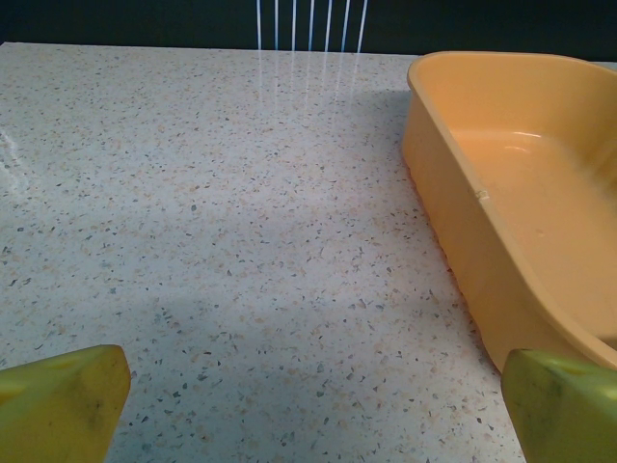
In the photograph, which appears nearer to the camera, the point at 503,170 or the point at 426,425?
the point at 426,425

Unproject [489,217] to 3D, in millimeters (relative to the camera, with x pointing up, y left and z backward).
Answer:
(6, -74, -154)

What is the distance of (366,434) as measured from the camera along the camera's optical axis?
155mm

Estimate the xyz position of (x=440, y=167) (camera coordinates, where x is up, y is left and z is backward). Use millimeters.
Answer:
(34, -71, -203)

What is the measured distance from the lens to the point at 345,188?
0.849 feet

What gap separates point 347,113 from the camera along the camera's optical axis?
0.33 m

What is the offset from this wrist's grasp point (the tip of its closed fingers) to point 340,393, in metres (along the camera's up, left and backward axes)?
(-0.038, -0.013, -0.073)

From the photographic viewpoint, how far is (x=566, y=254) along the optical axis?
0.23 meters

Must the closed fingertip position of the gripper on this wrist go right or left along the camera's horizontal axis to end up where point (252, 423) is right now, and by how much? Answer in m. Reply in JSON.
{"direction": "left", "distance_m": 0.025}

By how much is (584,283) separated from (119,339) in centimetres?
25.1

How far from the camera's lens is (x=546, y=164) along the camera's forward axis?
288 mm

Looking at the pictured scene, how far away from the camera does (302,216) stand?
23.8cm

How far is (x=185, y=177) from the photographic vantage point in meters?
0.26

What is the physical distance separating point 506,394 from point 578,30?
0.50m

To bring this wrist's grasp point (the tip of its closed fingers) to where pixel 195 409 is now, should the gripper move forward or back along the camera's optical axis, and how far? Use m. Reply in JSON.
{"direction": "forward", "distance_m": 0.064}

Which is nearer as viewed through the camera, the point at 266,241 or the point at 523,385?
the point at 523,385

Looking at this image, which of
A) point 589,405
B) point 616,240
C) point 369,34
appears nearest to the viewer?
point 589,405

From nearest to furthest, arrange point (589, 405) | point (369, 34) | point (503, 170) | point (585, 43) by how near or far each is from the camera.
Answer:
point (589, 405) → point (503, 170) → point (369, 34) → point (585, 43)

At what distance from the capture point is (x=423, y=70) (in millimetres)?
256

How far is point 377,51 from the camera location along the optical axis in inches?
16.73

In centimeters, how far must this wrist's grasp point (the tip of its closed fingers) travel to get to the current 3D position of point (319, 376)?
8.4

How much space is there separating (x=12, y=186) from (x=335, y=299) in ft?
0.72

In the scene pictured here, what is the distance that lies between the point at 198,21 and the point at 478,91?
287 millimetres

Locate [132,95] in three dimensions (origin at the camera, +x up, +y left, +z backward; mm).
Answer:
(118, 154, -326)

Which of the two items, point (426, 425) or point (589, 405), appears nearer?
point (589, 405)

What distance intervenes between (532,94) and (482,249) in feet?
0.64
